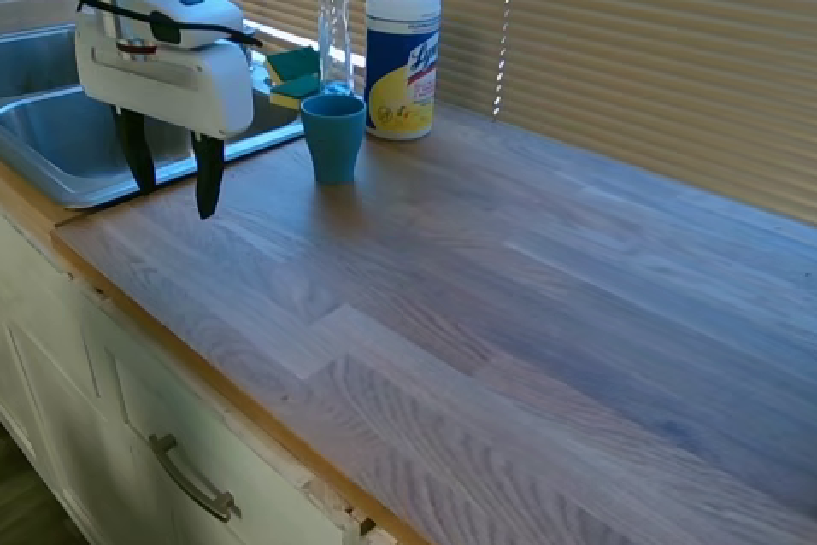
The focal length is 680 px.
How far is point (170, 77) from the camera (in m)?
0.581
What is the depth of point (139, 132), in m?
0.663
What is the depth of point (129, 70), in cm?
60.6
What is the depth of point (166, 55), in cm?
55.1
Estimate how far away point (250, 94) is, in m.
0.573
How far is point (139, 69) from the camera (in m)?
0.600
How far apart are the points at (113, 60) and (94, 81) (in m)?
0.039
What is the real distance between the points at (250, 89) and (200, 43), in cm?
6.0
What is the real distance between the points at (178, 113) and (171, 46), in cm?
6.3
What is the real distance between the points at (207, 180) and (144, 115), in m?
0.103
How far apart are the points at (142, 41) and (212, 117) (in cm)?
8.6
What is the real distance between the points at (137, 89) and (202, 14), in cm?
11.4
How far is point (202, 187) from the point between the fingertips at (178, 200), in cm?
6.2
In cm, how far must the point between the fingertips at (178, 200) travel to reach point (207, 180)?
6.8
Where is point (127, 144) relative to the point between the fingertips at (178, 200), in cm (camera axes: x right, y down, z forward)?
-4.8, -5.5, -1.0
